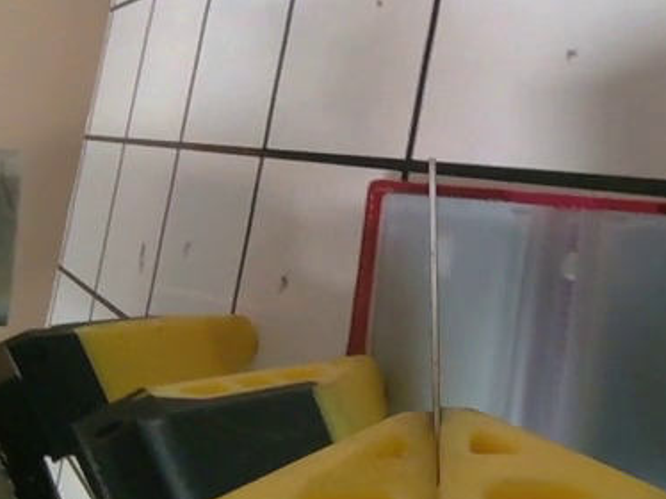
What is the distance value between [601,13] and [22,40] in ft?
1.759

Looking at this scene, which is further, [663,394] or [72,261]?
[72,261]

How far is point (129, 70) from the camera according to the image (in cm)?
48.6

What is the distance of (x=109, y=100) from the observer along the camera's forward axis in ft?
1.701

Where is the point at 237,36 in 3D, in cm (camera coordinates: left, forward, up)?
(4.5, 34.0, 10.3)

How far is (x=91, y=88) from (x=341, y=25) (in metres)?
0.403

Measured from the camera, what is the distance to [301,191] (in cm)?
26.9

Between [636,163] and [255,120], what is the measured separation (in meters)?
0.195

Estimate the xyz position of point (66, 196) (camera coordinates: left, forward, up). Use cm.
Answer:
(21.8, 61.0, 4.5)

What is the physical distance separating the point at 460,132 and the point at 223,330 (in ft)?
0.419

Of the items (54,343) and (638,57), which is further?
(54,343)

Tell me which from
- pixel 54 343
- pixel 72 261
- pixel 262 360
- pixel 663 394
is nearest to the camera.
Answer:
pixel 663 394

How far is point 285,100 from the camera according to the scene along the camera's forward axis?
0.289 meters

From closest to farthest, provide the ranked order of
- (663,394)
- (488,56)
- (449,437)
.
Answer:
(449,437)
(663,394)
(488,56)

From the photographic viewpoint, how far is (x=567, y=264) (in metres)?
0.160

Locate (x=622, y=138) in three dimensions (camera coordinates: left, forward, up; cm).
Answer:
(-6.5, 15.1, 2.5)

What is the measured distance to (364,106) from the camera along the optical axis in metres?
0.240

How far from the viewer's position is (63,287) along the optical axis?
21.63 inches

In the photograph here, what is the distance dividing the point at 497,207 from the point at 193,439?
9.2 cm

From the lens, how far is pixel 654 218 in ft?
0.465

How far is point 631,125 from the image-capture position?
14.9 centimetres

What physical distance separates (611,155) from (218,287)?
0.204 meters

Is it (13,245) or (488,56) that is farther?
(488,56)
